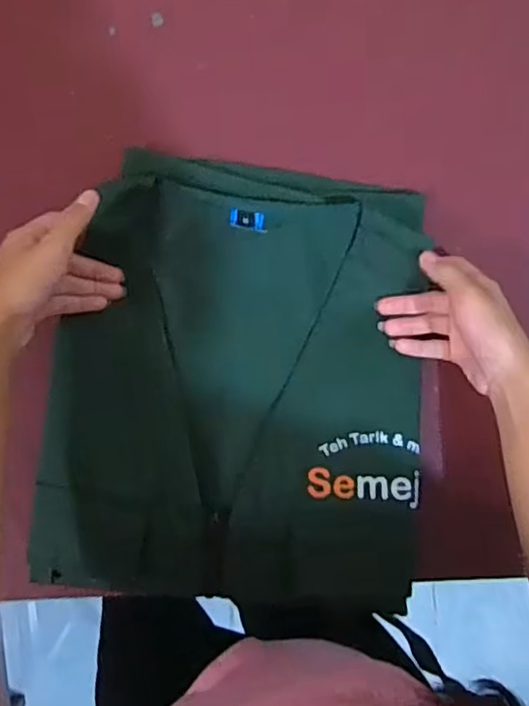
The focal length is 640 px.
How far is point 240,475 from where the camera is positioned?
0.462 metres

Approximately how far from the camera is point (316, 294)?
493mm

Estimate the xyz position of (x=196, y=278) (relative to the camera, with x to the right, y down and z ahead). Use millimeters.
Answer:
(-51, -55, 476)

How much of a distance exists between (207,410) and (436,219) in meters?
0.247

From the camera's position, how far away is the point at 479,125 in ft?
1.682

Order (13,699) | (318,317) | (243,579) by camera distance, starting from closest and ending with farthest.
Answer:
(243,579)
(318,317)
(13,699)

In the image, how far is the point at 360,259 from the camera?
493 millimetres

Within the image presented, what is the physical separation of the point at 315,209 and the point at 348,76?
129 millimetres

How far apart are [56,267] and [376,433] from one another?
0.836 ft

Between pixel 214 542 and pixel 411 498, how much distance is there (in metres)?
0.147

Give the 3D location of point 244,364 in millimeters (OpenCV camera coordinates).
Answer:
(-15, 9, 481)

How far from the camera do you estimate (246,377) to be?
48.1cm

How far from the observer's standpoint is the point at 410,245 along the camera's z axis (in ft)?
1.615

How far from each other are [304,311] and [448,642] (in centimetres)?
99.2

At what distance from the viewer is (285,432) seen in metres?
0.477

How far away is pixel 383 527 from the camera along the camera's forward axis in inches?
18.26

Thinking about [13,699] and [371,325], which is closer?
[371,325]

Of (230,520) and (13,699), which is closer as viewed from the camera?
(230,520)

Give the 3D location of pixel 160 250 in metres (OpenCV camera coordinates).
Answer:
(-0.076, -0.074, 0.471)

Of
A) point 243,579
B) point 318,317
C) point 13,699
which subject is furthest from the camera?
point 13,699

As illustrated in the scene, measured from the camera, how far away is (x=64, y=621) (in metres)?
1.267

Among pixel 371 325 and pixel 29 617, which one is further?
pixel 29 617

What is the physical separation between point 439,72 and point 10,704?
47.57 inches
